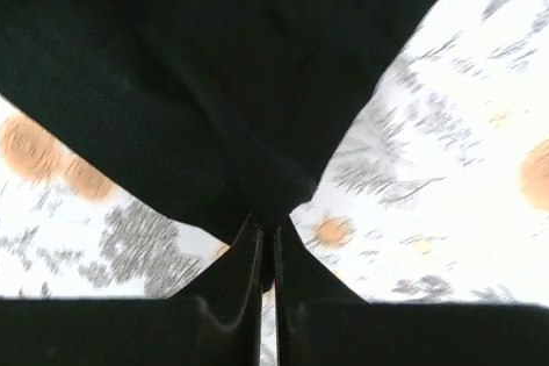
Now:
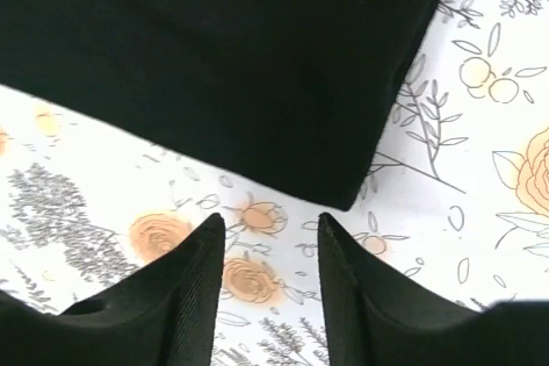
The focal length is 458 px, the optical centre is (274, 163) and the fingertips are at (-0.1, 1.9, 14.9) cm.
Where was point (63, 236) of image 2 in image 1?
[148, 268]
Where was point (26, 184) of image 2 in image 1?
[122, 222]
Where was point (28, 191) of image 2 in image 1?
[123, 228]
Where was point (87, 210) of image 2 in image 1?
[178, 240]
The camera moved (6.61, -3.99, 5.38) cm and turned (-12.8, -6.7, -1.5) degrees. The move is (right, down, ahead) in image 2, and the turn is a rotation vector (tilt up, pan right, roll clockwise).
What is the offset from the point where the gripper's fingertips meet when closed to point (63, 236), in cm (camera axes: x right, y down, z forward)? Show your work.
In image 1: (148, 268)
Lens distortion: small
Corrected for the turn = (148, 268) rotated by (12.8, 6.7, 1.5) degrees = (205, 160)
Shift in x = 205 - 63 = 142 px
Pixels from centre = 205 - 274 = -69 px
Depth = (focal length * move right - pixels from centre * move ahead) / shift = (458 * 6.61 - (-69) * 5.38) / 142 = (3027.38 - (-371.22)) / 142 = 3398.6 / 142 = 23.9 cm
Right of the camera = (x - centre x) * depth / focal length = (63 - 274) * 23.9 / 458 = -11.0 cm
Down from the camera = (y - centre y) * depth / focal length = (236 - 163) * 23.9 / 458 = 3.8 cm
Offset = (right, down, depth) - fingertips = (-11.0, 3.8, 23.9) - (-0.1, 1.9, 14.9) = (-10.9, 1.9, 9.0) cm
Would closing now pinch that exact spot? no
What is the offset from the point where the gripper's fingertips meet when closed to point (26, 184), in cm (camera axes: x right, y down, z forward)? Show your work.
In image 1: (122, 222)
Lens distortion: small
Corrected for the turn = (122, 222) rotated by (12.8, 6.7, 1.5) degrees = (180, 116)
Shift in x = 180 - 26 = 154 px
Pixels from centre = 180 - 274 = -94 px
Depth = (focal length * move right - pixels from centre * move ahead) / shift = (458 * 6.61 - (-94) * 5.38) / 154 = (3027.38 - (-505.72)) / 154 = 3533.1 / 154 = 22.9 cm
Right of the camera ~ -12.5 cm
Down from the camera ~ 1.1 cm
Offset = (right, down, depth) - fingertips = (-12.5, 1.1, 22.9) - (-0.1, 1.9, 14.9) = (-12.4, -0.8, 8.0) cm
Would closing now pinch that exact spot? no
